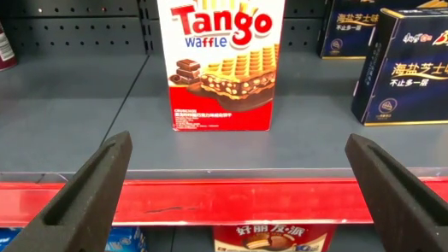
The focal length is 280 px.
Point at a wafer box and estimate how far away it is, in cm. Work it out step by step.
Location: (222, 60)
Opposite edges: (165, 64), (278, 64)
Apparent size = 278 − 165 = 113 px
Actual size ≈ 9.6 cm
Depth = focal length × actual size ÷ apparent size = 280 × 9.6 ÷ 113 = 23.8 cm
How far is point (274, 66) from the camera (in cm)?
23.8
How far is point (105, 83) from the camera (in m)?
0.372
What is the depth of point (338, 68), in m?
0.398
